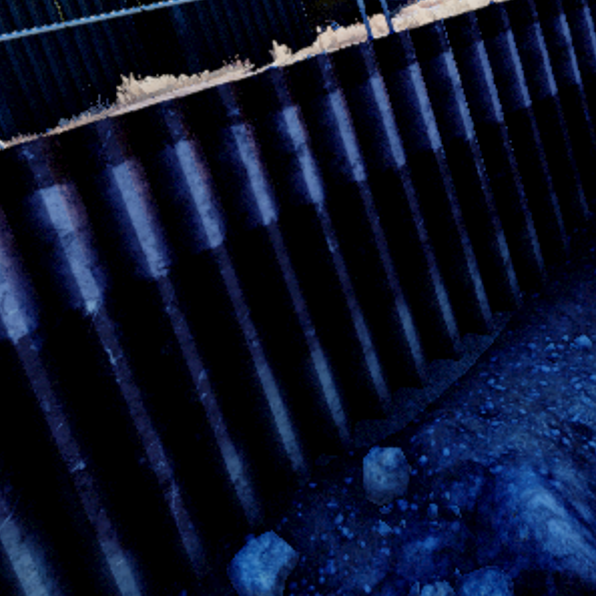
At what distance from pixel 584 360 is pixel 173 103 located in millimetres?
4457

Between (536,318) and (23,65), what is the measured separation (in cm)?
810

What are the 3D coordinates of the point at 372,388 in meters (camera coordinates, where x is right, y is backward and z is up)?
(0.72, -6.25, -0.80)

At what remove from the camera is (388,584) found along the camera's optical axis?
5.17 metres

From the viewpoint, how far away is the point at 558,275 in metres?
7.26

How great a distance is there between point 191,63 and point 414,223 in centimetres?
587

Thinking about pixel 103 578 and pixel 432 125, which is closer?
pixel 103 578

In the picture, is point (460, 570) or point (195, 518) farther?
point (195, 518)

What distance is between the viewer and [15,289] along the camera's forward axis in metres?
4.69

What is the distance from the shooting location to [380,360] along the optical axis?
6325mm

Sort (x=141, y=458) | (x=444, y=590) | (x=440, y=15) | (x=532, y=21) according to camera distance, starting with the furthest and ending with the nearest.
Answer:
(x=440, y=15) → (x=532, y=21) → (x=141, y=458) → (x=444, y=590)

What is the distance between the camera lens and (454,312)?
6802 mm

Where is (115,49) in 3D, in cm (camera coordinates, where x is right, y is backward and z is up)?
(-299, -1032, 409)

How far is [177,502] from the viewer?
17.9 feet

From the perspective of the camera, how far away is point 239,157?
5293 mm

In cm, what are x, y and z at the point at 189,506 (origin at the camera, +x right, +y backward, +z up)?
(-80, -555, -155)

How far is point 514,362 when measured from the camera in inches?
255

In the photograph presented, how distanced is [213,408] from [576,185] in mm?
4944

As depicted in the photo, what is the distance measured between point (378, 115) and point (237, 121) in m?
1.46

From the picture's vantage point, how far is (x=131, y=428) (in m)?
5.22

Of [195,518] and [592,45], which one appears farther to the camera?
[592,45]

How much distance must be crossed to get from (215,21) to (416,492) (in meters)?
8.26

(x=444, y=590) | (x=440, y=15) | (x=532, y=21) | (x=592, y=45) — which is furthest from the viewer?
(x=440, y=15)
